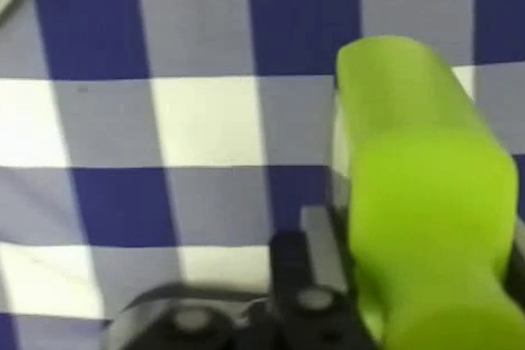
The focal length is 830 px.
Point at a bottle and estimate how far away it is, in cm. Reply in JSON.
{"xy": [431, 202], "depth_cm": 14.9}
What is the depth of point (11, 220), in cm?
39.0
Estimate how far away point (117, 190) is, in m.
0.377
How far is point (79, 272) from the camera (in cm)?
39.9
